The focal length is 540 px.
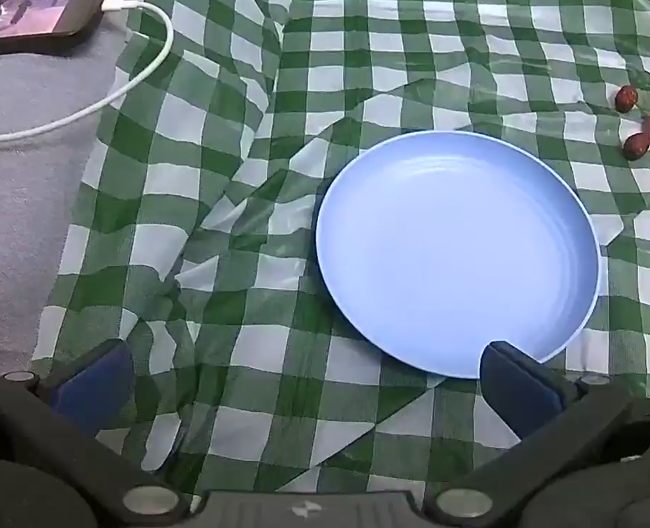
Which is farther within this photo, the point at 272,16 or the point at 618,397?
the point at 272,16

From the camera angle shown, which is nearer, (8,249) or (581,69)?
(8,249)

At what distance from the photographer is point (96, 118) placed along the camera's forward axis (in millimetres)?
285

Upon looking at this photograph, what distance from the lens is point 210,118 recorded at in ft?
1.16

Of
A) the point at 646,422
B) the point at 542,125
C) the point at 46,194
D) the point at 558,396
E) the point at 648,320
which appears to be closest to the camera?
the point at 646,422

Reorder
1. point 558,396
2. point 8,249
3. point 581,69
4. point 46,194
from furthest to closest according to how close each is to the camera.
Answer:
point 581,69 → point 46,194 → point 8,249 → point 558,396

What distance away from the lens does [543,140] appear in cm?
42.2

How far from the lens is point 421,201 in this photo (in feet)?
1.26

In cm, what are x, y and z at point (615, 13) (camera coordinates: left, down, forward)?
(-31.6, -26.1, 46.6)

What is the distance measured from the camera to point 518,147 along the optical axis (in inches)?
15.10

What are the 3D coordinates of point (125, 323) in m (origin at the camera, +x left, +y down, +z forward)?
(0.089, 0.028, 0.226)

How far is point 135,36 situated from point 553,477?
338 mm

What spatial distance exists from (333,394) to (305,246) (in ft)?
0.35

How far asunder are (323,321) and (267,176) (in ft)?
0.42

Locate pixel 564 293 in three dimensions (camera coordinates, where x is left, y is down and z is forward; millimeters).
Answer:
(-163, 23, 338)

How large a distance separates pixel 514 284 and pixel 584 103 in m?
0.22

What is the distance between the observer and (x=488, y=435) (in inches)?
11.85

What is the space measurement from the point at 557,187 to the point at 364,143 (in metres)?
0.15

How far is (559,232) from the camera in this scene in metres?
0.36

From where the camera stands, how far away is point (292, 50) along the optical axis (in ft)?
1.60

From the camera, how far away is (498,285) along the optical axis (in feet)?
1.14

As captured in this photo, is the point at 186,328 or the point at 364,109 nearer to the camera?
the point at 186,328

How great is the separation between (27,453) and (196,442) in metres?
0.23
